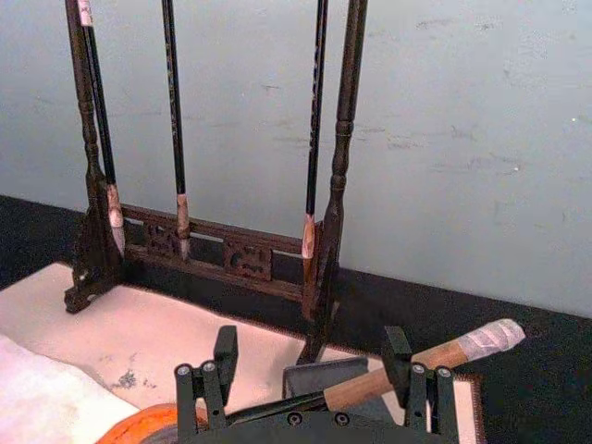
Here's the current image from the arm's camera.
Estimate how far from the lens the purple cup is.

No purple cup visible

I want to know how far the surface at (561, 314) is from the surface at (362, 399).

319 mm

